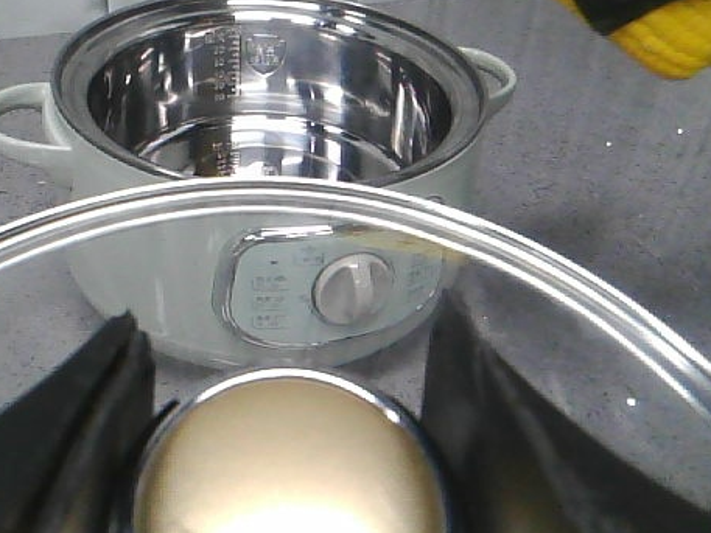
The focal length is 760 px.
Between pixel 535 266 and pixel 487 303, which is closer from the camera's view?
pixel 535 266

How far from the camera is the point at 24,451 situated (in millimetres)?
78

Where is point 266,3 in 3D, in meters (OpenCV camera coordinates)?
(-0.059, -0.175, 0.495)

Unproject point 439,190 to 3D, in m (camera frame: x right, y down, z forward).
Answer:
(0.040, -0.037, 0.369)

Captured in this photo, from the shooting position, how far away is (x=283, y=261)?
13.49 inches

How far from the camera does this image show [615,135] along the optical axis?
0.68 m

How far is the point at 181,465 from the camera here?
0.317ft

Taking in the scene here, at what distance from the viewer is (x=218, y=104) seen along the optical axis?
1.662 feet

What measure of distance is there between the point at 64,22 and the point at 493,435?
74.0 centimetres

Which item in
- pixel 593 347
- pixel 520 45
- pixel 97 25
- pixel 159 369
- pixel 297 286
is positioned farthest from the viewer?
pixel 520 45

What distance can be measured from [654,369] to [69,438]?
0.13 metres

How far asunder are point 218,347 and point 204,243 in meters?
0.06

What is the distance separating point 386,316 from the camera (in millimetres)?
385

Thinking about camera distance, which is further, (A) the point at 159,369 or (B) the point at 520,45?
(B) the point at 520,45

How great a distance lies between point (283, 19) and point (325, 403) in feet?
1.43

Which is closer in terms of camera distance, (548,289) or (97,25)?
(548,289)

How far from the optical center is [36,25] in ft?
2.32

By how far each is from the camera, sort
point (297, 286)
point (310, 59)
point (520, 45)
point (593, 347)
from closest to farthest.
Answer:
point (297, 286)
point (593, 347)
point (310, 59)
point (520, 45)

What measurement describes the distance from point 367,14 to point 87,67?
0.19 meters

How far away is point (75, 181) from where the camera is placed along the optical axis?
0.36 m

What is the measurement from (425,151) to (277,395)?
1.160 ft

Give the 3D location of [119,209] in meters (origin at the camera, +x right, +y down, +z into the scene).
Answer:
(-0.054, -0.013, 0.171)

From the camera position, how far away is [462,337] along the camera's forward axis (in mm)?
114
